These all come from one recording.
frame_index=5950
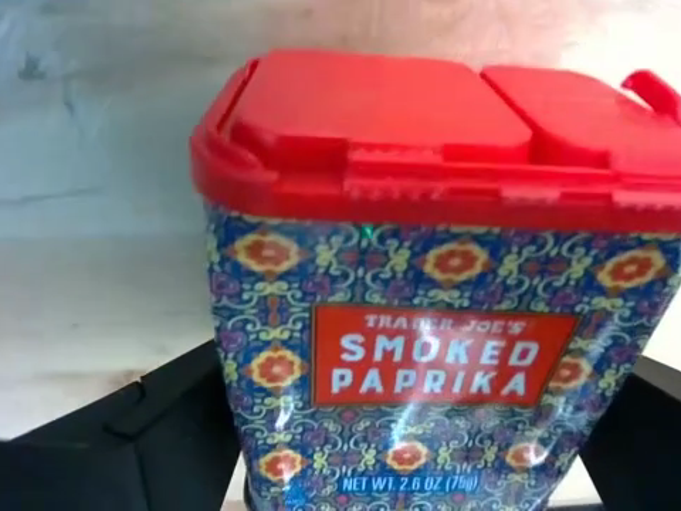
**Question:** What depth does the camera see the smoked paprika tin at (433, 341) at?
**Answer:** The depth is 2.5 in.

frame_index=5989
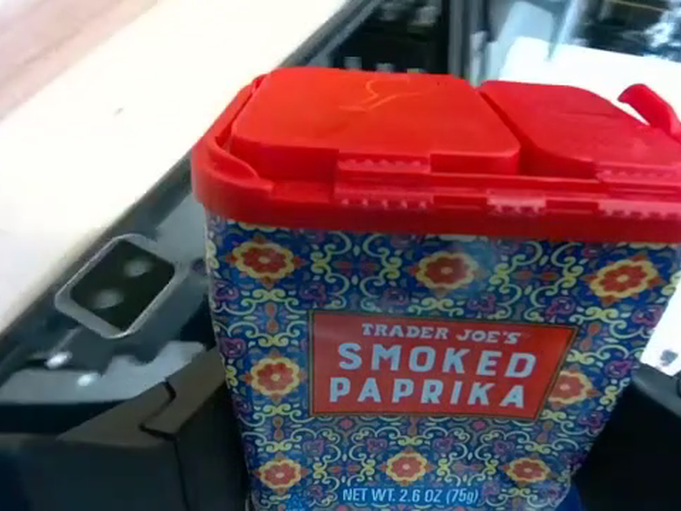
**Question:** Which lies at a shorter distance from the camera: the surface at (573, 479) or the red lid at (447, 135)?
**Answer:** That's the red lid at (447, 135).

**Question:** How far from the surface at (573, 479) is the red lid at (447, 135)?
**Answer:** I get 2.8 in.

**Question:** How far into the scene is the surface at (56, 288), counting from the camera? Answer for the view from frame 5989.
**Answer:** 8.5 in.

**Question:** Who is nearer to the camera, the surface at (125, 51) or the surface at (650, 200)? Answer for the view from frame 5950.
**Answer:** The nearer one is the surface at (650, 200).

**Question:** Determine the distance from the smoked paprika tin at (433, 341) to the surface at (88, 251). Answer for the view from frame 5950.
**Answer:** About 3.4 in, straight-line.

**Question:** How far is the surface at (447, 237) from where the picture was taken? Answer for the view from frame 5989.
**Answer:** Maybe 2.0 in.

